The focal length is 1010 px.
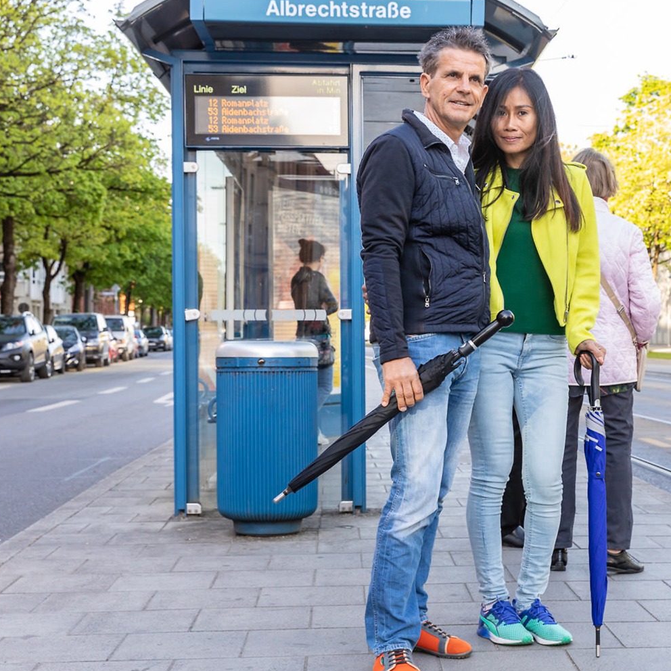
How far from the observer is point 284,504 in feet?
17.5

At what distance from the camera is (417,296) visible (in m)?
3.19

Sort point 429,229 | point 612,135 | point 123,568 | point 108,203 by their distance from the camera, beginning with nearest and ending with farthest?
point 429,229, point 123,568, point 108,203, point 612,135

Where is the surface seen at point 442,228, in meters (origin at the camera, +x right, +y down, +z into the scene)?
(0.34, -0.34, 3.20)

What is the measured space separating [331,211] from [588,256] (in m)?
2.56

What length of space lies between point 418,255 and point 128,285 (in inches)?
2267

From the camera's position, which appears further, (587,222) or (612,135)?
(612,135)

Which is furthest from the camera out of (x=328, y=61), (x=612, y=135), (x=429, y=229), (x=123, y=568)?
(x=612, y=135)

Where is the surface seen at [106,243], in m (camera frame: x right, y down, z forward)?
(-8.73, -3.49, 38.56)

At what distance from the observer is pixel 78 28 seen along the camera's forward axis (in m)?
24.1

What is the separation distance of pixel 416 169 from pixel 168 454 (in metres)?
6.84

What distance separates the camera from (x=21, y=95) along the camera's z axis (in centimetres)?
2252

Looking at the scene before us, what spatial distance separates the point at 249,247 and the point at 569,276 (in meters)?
2.83

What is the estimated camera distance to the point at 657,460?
8736mm

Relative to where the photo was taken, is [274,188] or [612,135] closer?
[274,188]

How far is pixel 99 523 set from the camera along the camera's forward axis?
593 centimetres

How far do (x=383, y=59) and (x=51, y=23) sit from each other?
1890 centimetres

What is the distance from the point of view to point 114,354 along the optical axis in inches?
1480

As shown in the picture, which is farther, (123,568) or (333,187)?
(333,187)

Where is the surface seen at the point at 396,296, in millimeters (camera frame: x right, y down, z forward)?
(185, -119, 3095)

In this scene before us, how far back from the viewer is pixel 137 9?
211 inches

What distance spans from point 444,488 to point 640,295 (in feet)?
5.55

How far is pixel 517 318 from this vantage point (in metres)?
3.56
